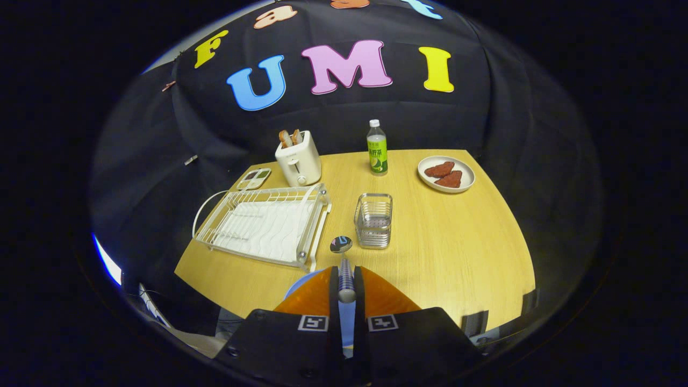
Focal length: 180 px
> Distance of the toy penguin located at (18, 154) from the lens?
This image doesn't seem to have a toy penguin in it.
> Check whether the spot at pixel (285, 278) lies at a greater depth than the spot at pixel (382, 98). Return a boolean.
False
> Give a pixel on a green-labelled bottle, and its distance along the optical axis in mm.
(377, 149), 517 millimeters
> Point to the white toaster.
(298, 161)
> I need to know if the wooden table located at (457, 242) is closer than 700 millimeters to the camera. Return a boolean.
True
